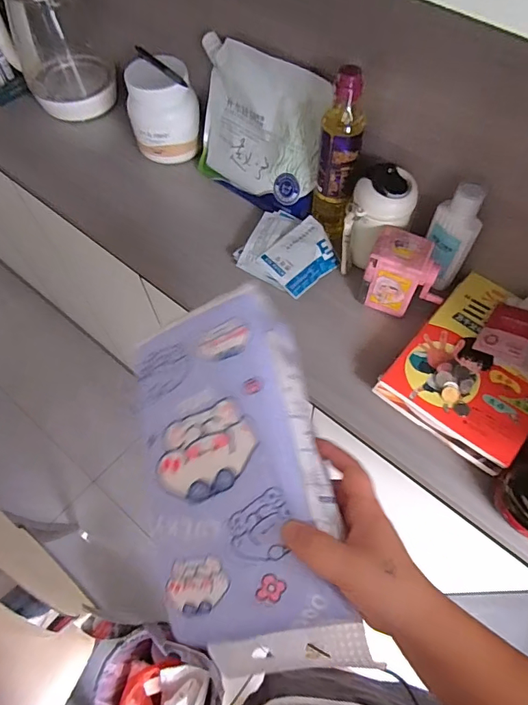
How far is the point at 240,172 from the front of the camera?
70.2cm

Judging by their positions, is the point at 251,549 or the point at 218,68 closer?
the point at 251,549

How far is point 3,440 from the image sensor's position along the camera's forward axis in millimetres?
1601

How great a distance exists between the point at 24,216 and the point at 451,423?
139.4 cm

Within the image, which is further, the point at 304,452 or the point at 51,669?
the point at 51,669

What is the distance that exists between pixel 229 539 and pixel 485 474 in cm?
33.1

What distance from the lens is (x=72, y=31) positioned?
0.754 metres

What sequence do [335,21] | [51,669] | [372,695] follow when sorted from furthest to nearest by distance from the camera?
[51,669] → [335,21] → [372,695]

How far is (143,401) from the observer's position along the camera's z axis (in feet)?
1.270

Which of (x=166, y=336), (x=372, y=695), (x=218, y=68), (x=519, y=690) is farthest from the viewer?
(x=218, y=68)

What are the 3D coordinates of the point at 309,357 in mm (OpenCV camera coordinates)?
(61, 8, 577)

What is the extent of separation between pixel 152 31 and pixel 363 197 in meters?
0.463

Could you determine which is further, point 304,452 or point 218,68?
point 218,68

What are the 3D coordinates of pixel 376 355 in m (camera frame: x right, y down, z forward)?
(0.151, 0.006, 0.580)

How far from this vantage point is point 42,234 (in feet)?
4.607

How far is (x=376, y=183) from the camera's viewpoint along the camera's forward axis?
1.825 ft

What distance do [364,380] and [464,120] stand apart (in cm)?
33.9

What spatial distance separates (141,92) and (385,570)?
72.5 centimetres

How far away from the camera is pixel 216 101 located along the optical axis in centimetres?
68.9

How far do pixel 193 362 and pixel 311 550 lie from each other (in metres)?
0.181

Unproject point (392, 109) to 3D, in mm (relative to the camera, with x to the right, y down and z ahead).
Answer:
(162, -304, 564)

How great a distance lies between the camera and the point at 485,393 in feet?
1.676

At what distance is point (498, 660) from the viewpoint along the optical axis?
0.265 metres
